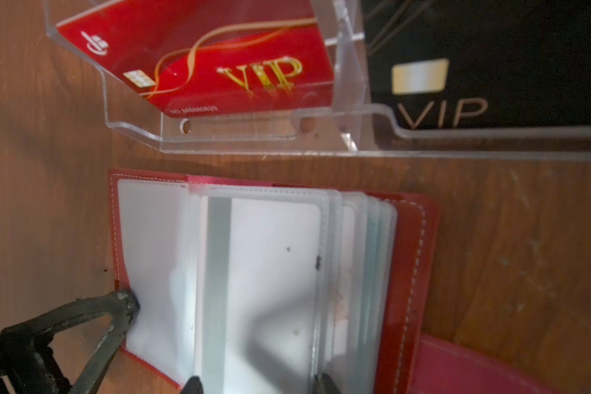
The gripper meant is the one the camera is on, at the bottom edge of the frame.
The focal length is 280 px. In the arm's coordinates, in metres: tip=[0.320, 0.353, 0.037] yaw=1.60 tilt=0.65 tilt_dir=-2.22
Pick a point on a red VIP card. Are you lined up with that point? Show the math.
Red VIP card: at (220, 67)
Going straight down, the gripper lands at: (266, 379)
Offset right in the image ≈ -0.015 m
Offset up in the image ≈ 0.103 m
Image right, in the arm's axes = (cos(yaw), sin(yaw)) = (cos(1.60), sin(1.60)) = (-0.029, 1.000)
Image up, in the arm's axes = (-sin(yaw), cos(yaw)) = (-1.000, -0.029)
Move = offset right × image right + offset up × image up = -0.015 × (-0.029, 1.000) + 0.103 × (-1.000, -0.029) = (-0.103, -0.018) m
Goal = tip + move = (0.320, 0.353) + (-0.103, -0.018) = (0.217, 0.335) m
Distance to move = √((-0.103)² + (-0.018)²) = 0.105 m
Lined up (within 0.02 m)? 0.105 ≥ 0.02, so no
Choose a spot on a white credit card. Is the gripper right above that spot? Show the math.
White credit card: at (272, 265)
Going straight down, the gripper lands at: (266, 379)
Offset right in the image ≈ 0.002 m
Offset up in the image ≈ 0.040 m
Image right, in the arm's axes = (cos(yaw), sin(yaw)) = (cos(1.60), sin(1.60)) = (-0.029, 1.000)
Image up, in the arm's axes = (-sin(yaw), cos(yaw)) = (-1.000, -0.029)
Move = offset right × image right + offset up × image up = 0.002 × (-0.029, 1.000) + 0.040 × (-1.000, -0.029) = (-0.040, 0.001) m
Goal = tip + move = (0.320, 0.353) + (-0.040, 0.001) = (0.280, 0.354) m
Distance to move = √((-0.040)² + 0.001²) = 0.040 m
Lined up (within 0.02 m)? 0.040 ≥ 0.02, so no
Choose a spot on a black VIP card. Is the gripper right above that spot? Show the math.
Black VIP card: at (514, 58)
Going straight down, the gripper lands at: (266, 379)
Offset right in the image ≈ 0.062 m
Offset up in the image ≈ 0.087 m
Image right, in the arm's axes = (cos(yaw), sin(yaw)) = (cos(1.60), sin(1.60)) = (-0.029, 1.000)
Image up, in the arm's axes = (-sin(yaw), cos(yaw)) = (-1.000, -0.029)
Move = offset right × image right + offset up × image up = 0.062 × (-0.029, 1.000) + 0.087 × (-1.000, -0.029) = (-0.089, 0.059) m
Goal = tip + move = (0.320, 0.353) + (-0.089, 0.059) = (0.231, 0.412) m
Distance to move = √((-0.089)² + 0.059²) = 0.107 m
Lined up (within 0.02 m)? 0.107 ≥ 0.02, so no
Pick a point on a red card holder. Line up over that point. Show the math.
Red card holder: at (410, 265)
Going straight down, the gripper lands at: (266, 379)
Offset right in the image ≈ 0.044 m
Offset up in the image ≈ 0.042 m
Image right, in the arm's axes = (cos(yaw), sin(yaw)) = (cos(1.60), sin(1.60)) = (-0.029, 1.000)
Image up, in the arm's axes = (-sin(yaw), cos(yaw)) = (-1.000, -0.029)
Move = offset right × image right + offset up × image up = 0.044 × (-0.029, 1.000) + 0.042 × (-1.000, -0.029) = (-0.043, 0.043) m
Goal = tip + move = (0.320, 0.353) + (-0.043, 0.043) = (0.277, 0.396) m
Distance to move = √((-0.043)² + 0.043²) = 0.061 m
Lined up to begin with (within 0.02 m)? 0.061 ≥ 0.02, so no
